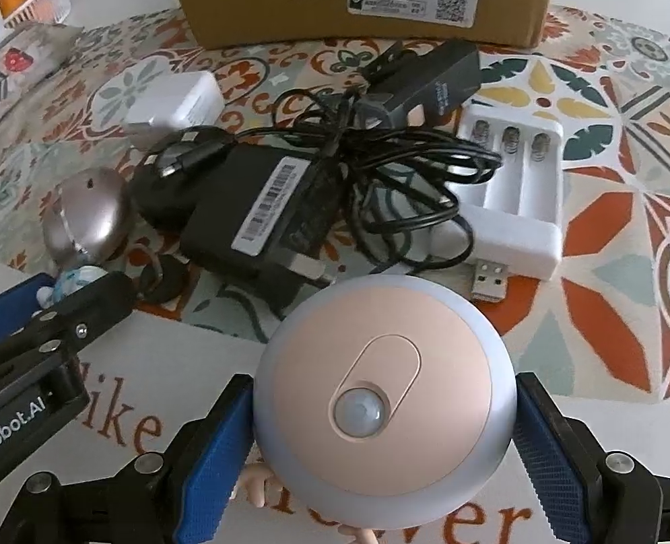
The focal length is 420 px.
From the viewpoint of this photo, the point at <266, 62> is 24.1 centimetres away.
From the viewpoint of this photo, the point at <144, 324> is 16.3 centimetres away.
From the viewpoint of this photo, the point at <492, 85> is 19.7 centimetres away.
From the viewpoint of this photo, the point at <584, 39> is 21.4 centimetres away.
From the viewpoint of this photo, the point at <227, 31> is 24.4 centimetres away.
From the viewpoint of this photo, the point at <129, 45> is 31.4 centimetres away.
